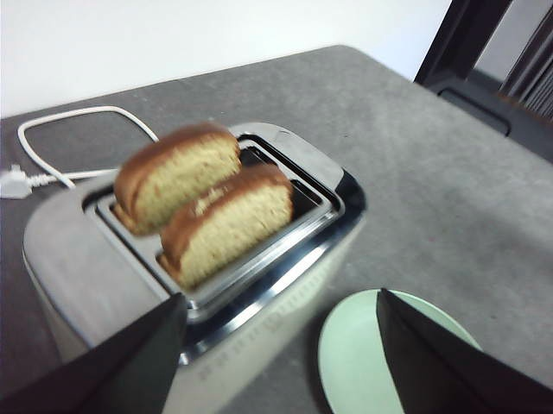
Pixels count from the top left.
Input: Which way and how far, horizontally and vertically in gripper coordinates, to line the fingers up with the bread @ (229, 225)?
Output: Left 1.4 inches; down 1.2 inches
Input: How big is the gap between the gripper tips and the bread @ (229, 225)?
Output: Roughly 5.5 inches
